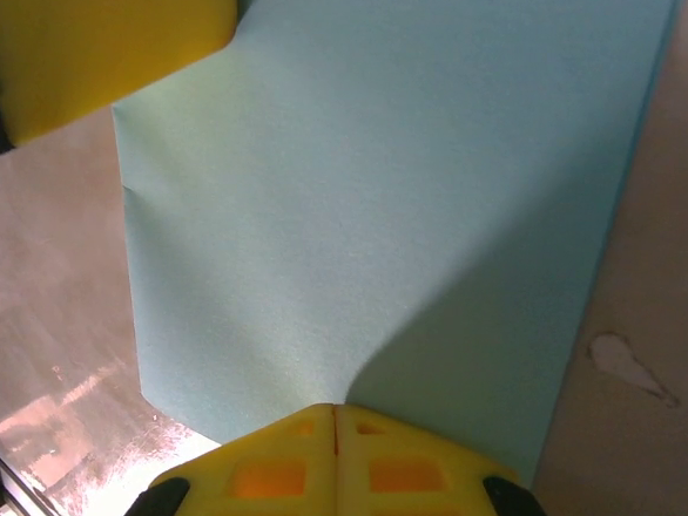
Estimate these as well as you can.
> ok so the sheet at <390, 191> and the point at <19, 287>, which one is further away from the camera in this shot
the point at <19, 287>
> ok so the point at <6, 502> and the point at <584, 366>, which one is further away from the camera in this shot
the point at <6, 502>
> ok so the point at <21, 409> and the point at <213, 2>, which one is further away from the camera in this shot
the point at <21, 409>
